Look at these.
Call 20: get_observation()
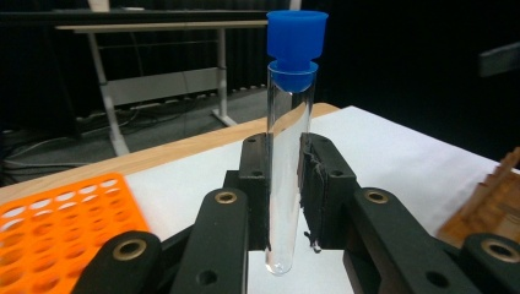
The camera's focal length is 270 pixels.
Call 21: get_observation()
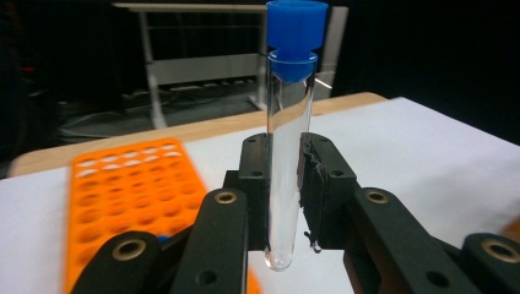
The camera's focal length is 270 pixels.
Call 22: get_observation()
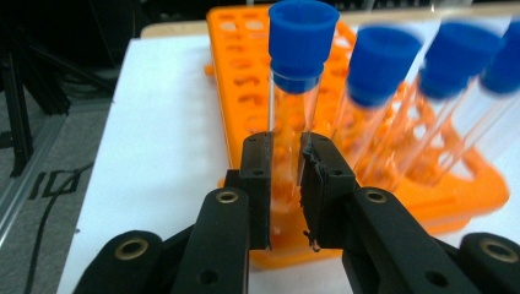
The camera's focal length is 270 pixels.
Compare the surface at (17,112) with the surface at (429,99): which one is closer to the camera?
surface at (429,99)

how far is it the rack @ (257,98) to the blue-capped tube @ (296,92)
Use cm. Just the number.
10.0

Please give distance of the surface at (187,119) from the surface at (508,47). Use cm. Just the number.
19.5

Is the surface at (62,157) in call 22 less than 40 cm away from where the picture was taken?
no

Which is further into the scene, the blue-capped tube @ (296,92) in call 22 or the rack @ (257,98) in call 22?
rack

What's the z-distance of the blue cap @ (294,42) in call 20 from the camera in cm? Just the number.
5.9

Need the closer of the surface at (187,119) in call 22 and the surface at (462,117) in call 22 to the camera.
surface at (462,117) in call 22

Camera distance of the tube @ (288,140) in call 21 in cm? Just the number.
7.9

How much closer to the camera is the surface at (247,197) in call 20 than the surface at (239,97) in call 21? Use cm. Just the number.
209.9

